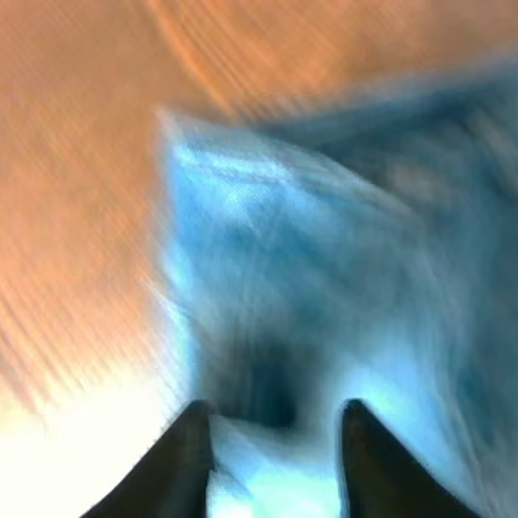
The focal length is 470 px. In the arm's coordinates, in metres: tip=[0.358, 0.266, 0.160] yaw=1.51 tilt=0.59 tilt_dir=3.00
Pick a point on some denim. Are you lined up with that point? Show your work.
Denim: pixel (451, 242)
Going straight down, the gripper lands at: (259, 359)
Offset right in the image ≈ 0.111 m
Offset up in the image ≈ 0.067 m
Image right, in the arm's axes = (cos(yaw), sin(yaw)) = (cos(1.51), sin(1.51)) = (0.061, 0.998)
Image up, in the arm's axes = (-sin(yaw), cos(yaw)) = (-0.998, 0.061)
Move = offset right · image right + offset up · image up = 0.111 · (0.061, 0.998) + 0.067 · (-0.998, 0.061) = (-0.060, 0.115) m
Target = tip + move = (0.358, 0.266) + (-0.060, 0.115) = (0.298, 0.381) m
Length of the move = √((-0.060)² + 0.115²) = 0.130 m
Lined up (within 0.02 m)? 0.130 ≥ 0.02, so no
